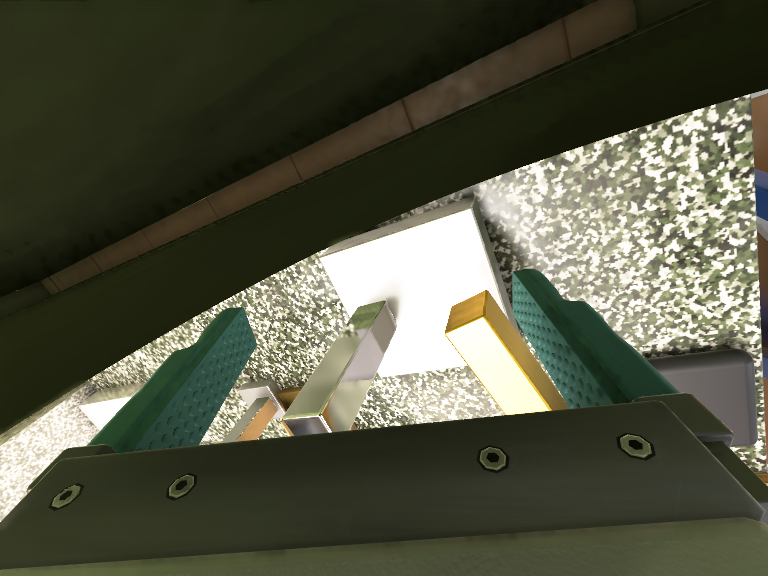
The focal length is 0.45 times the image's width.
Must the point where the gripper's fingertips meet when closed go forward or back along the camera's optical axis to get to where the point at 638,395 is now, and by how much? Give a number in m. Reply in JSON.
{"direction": "back", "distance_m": 0.075}

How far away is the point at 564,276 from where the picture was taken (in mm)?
301

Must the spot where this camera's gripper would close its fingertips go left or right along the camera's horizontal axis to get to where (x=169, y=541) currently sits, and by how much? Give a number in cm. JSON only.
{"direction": "left", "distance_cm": 2.8}

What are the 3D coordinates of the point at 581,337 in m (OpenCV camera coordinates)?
(0.053, 0.013, 0.098)

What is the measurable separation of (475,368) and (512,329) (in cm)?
3.8

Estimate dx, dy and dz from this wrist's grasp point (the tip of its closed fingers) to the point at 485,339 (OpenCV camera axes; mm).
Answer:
(65, 22, 70)

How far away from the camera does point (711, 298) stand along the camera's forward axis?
0.908 feet

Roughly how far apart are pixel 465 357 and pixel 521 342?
0.045m

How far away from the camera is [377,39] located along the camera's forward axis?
382 mm

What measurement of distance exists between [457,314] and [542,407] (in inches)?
3.17

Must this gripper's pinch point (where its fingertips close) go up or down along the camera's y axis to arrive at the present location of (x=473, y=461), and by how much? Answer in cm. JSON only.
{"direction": "down", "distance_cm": 1.7}

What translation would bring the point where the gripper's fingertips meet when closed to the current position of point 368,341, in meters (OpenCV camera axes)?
(-0.009, 0.032, 0.124)

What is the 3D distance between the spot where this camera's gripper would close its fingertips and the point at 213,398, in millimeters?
69

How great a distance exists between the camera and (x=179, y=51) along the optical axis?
8.68 inches

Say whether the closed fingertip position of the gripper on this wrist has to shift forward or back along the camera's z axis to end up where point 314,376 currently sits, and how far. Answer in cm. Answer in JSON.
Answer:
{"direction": "forward", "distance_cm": 9.7}

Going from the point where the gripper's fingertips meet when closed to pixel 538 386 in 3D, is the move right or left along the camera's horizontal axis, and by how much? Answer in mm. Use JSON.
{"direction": "right", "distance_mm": 102}

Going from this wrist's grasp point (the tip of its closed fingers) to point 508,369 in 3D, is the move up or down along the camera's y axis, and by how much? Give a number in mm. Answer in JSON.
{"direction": "down", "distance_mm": 42}

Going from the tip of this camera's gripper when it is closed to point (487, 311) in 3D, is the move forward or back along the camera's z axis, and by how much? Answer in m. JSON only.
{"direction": "forward", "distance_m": 0.070}

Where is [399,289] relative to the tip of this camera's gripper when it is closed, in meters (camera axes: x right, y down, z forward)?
(0.016, -0.008, 0.160)

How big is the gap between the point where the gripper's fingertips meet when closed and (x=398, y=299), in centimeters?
16.6
